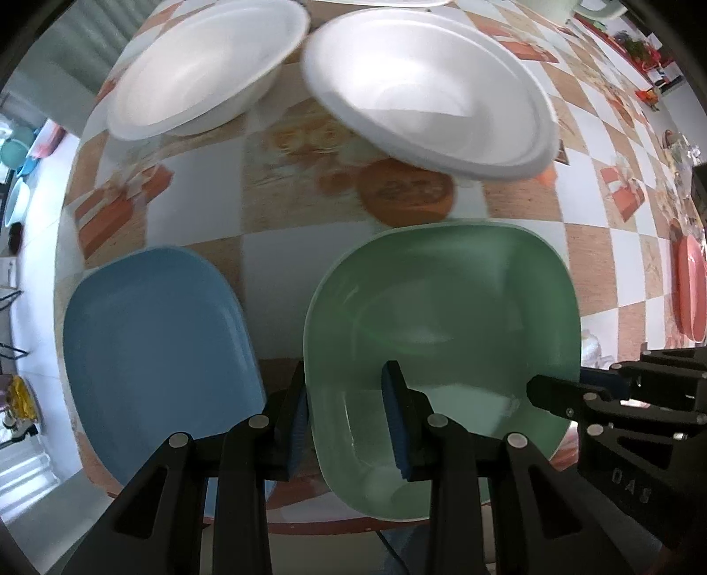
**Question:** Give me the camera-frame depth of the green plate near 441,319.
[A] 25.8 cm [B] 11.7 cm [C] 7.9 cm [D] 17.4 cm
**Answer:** B

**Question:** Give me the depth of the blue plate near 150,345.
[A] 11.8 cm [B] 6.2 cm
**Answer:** A

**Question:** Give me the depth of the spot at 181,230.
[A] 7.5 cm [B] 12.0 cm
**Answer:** B

